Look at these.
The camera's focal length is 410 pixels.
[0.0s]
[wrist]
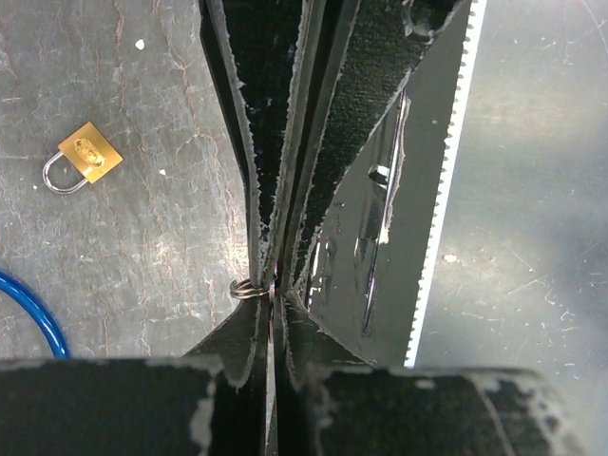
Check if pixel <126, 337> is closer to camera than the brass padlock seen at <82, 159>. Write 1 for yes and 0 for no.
0
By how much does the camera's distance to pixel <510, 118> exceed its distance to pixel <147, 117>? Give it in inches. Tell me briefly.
My estimate is 4 inches.
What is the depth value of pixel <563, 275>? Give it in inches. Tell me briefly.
I'd estimate 19 inches.
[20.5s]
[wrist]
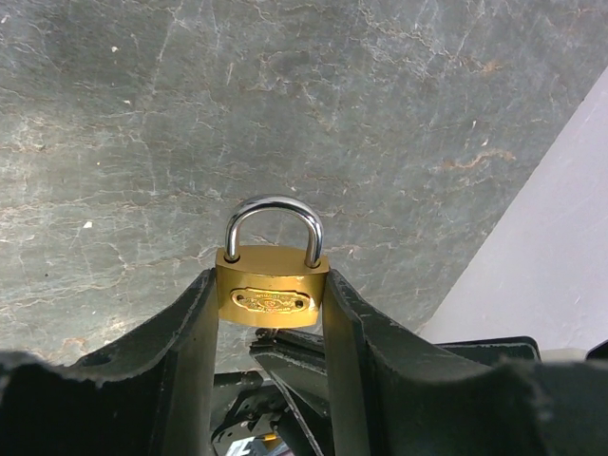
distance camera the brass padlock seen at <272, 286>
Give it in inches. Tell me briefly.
5 inches.
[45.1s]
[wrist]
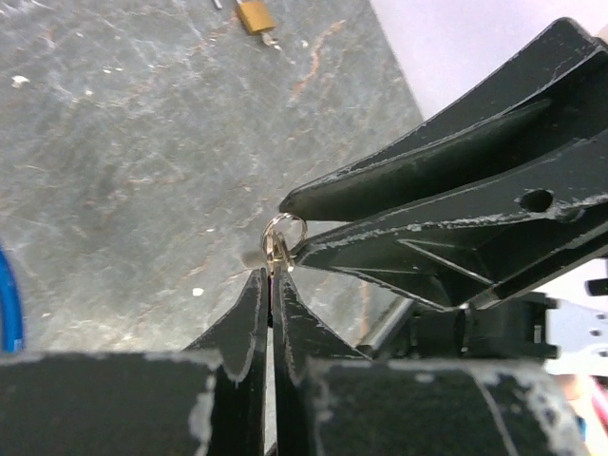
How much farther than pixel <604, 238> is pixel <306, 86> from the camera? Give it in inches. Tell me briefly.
Roughly 13 inches farther from the camera.
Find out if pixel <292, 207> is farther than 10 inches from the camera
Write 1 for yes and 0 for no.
0
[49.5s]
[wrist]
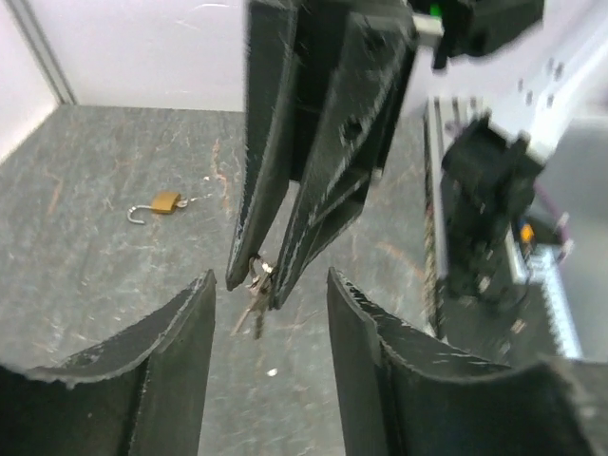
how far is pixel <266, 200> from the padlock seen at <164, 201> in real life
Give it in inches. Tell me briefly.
It comes to 17 inches.
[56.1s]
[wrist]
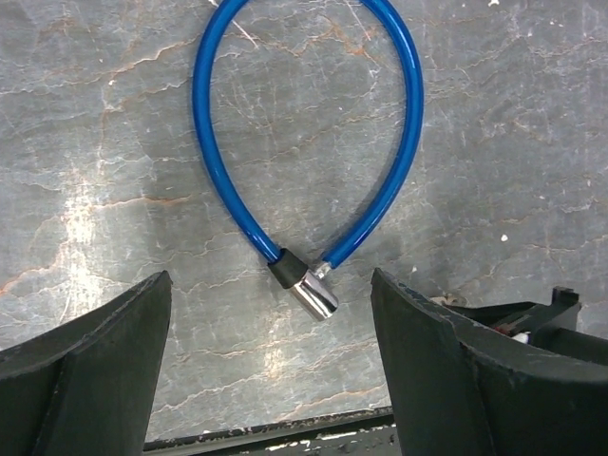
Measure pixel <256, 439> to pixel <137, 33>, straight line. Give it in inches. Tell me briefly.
I'd say 12 inches.
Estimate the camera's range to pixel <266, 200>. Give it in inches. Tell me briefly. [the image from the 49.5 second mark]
Pixel <266, 200> sits about 7 inches away.
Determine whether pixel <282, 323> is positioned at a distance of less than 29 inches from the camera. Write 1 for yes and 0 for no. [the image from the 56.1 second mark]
1
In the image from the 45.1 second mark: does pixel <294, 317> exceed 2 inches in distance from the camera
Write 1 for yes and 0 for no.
1
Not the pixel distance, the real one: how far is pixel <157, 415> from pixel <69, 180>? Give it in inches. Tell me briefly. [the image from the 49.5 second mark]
approx 26 inches
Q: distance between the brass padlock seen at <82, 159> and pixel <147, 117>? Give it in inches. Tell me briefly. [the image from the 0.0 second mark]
I'd say 2 inches.
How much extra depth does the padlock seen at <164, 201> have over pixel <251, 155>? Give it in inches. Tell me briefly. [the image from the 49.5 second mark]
16 inches, approximately.
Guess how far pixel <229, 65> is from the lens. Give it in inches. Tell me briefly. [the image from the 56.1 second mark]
11 inches, roughly.
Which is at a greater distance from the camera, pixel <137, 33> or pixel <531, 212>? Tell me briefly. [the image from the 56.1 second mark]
Pixel <531, 212>, by depth.
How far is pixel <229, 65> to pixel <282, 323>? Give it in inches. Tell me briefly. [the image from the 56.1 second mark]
Around 8 inches, point to point.
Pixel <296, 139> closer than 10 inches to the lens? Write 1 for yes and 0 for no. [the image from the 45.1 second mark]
0
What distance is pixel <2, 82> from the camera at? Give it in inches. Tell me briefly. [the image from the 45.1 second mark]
11 inches from the camera.
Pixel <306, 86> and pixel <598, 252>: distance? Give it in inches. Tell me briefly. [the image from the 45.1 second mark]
That's roughly 15 inches.
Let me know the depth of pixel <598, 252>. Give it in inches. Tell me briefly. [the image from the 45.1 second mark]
Roughly 6 inches from the viewpoint.
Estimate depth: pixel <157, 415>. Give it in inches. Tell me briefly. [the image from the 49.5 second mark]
Roughly 3 inches from the viewpoint.
